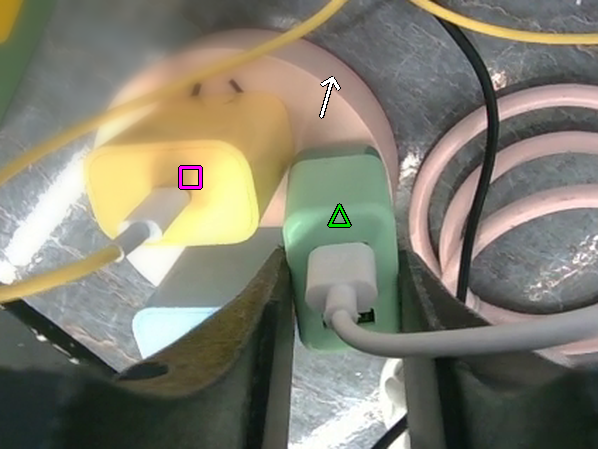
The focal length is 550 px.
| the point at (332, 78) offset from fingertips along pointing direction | 2.0 inches |
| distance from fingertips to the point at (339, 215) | 1.2 inches |
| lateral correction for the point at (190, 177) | left |
